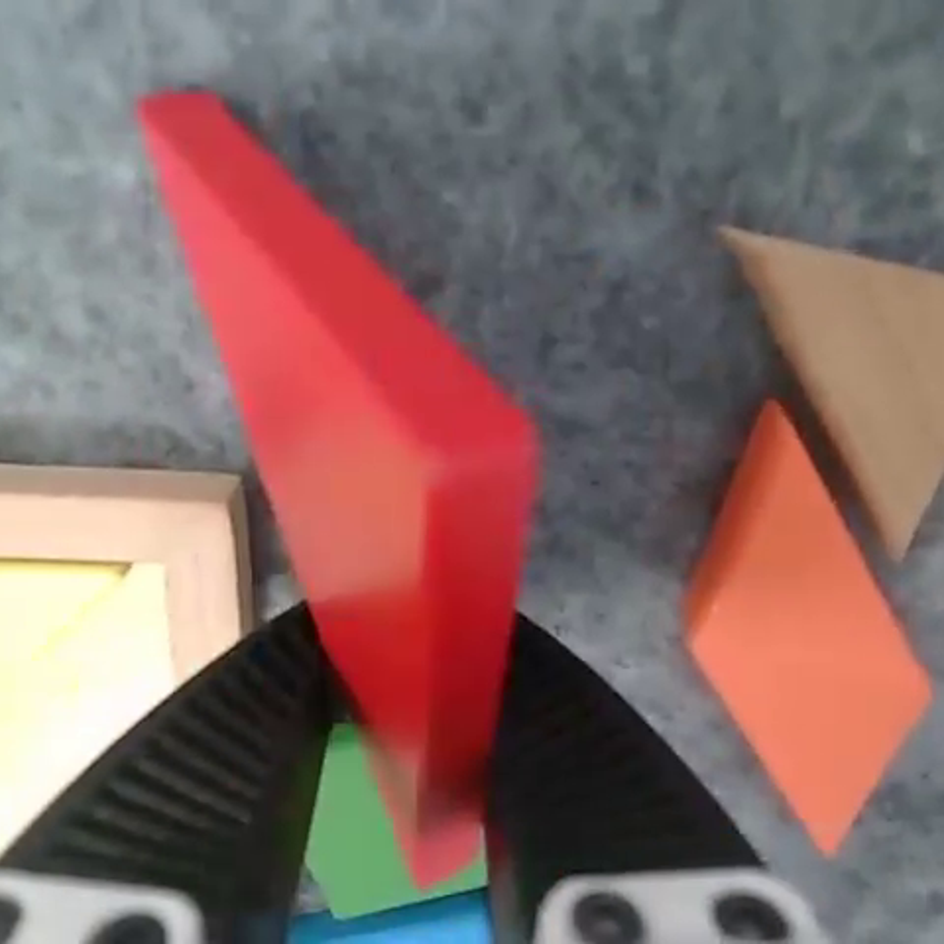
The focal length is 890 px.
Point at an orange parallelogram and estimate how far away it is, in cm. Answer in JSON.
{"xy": [803, 628], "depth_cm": 11.8}
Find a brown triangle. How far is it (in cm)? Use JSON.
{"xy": [889, 343], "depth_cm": 10.2}
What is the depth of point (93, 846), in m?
0.08
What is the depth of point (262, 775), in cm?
8.9
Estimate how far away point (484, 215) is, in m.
0.11
